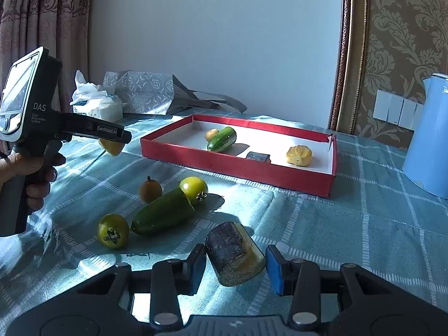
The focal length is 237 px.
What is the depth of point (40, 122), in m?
0.160
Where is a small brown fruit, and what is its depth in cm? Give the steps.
Position in the image: (150, 190)
Endpoints: (142, 201), (157, 181)
Size in the image = √((157 - 142)² + (201 - 181)²) = 25 px
True size ≈ 3.1 cm
Depth = focal length × true size / size in the image = 237 × 3.1 / 25 = 29.4 cm
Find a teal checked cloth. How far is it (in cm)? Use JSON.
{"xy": [364, 235], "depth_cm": 24.3}
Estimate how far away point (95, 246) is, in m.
0.208
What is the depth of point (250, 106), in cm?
81.6
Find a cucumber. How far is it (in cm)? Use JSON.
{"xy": [163, 212], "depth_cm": 22.8}
